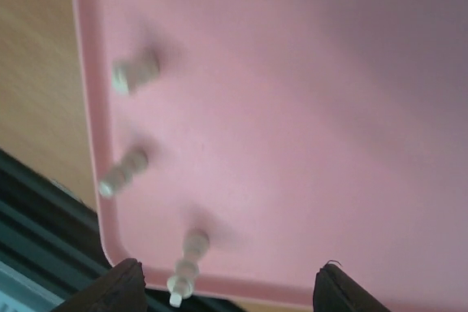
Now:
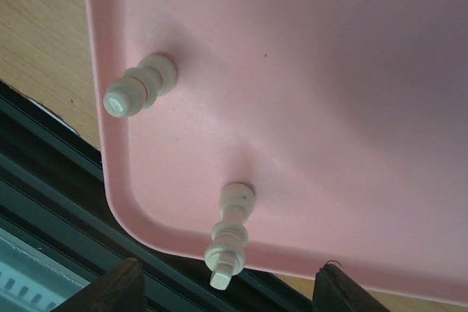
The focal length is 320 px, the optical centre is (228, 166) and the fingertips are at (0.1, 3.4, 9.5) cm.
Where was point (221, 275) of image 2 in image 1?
[175, 295]
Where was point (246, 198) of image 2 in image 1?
[200, 243]
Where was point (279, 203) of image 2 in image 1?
[226, 245]
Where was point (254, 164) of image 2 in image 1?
[208, 217]
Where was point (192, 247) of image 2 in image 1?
[160, 279]
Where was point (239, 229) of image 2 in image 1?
[192, 264]
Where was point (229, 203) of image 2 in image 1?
[188, 247]
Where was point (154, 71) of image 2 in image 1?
[131, 162]
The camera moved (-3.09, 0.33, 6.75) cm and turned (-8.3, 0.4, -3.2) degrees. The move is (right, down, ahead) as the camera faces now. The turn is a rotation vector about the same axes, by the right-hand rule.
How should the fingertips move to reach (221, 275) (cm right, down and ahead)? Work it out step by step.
Match in image 1: (175, 295)
Lens distortion: small
With the camera's turn undone = (175, 295) rotated by (8.3, -0.4, 3.2) degrees = (170, 241)
Disparity in x = 170 - 221 = -51 px
Pixels from centre = 170 - 228 = -58 px
Depth = (focal length · move right - pixels from centre · move ahead) / disparity = (320 · (-3.09) - (-58) · 6.75) / (-51) = (-988.8 - (-391.5)) / (-51) = -597.3 / (-51) = 11.7 cm
Right of the camera = (x - centre x) · depth / focal length = (221 - 228) · 11.7 / 320 = -0.3 cm
Down from the camera = (y - centre y) · depth / focal length = (275 - 166) · 11.7 / 320 = 4.0 cm
Offset = (right, down, depth) - fingertips = (-0.3, 4.0, 11.7) - (0.1, 3.4, 9.5) = (-0.4, 0.6, 2.2) cm
If I closed now, would that point be between the fingertips? no
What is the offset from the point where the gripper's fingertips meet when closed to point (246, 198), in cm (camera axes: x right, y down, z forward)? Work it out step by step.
Match in image 1: (200, 243)
Lens distortion: small
With the camera's turn undone = (200, 243) rotated by (8.3, -0.4, 3.2) degrees = (196, 194)
Disparity in x = 196 - 246 = -50 px
Pixels from centre = 196 - 228 = -32 px
Depth = (focal length · move right - pixels from centre · move ahead) / disparity = (320 · (-3.09) - (-32) · 6.75) / (-50) = (-988.8 - (-216)) / (-50) = -772.8 / (-50) = 15.5 cm
Right of the camera = (x - centre x) · depth / focal length = (246 - 228) · 15.5 / 320 = 0.9 cm
Down from the camera = (y - centre y) · depth / focal length = (198 - 166) · 15.5 / 320 = 1.6 cm
Offset = (right, down, depth) - fingertips = (0.9, 1.6, 15.5) - (0.1, 3.4, 9.5) = (0.8, -1.8, 6.0) cm
If I closed now, would that point be between the fingertips? no
